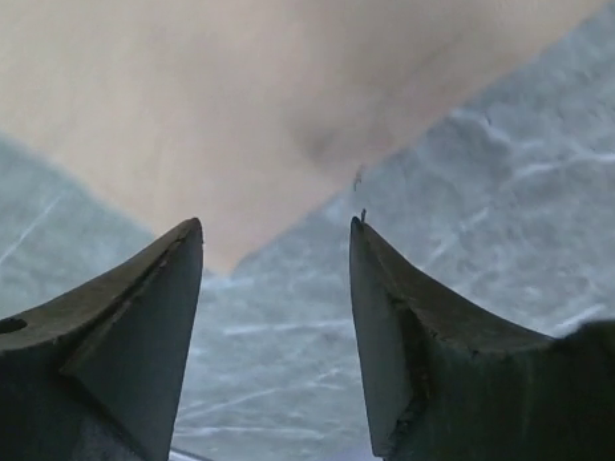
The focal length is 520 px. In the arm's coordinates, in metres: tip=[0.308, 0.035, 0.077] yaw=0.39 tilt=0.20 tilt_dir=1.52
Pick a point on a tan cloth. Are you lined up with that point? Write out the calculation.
Tan cloth: at (215, 31)
Spot straight below the gripper: (264, 104)
Gap right in the picture ≈ -0.015 m
Gap up in the picture ≈ 0.031 m
Picture right, in the arm's axes = (cos(yaw), sin(yaw)) = (cos(0.39), sin(0.39)) = (0.925, 0.380)
Picture up, in the arm's axes = (-sin(yaw), cos(yaw)) = (-0.380, 0.925)
Move = gap right × picture right + gap up × picture up = -0.015 × (0.925, 0.380) + 0.031 × (-0.380, 0.925) = (-0.026, 0.023) m
Goal = tip + move = (0.308, 0.035) + (-0.026, 0.023) = (0.282, 0.058) m
Distance to move = √((-0.026)² + 0.023²) = 0.035 m
Lined up (within 0.02 m)? 0.035 ≥ 0.02, so no
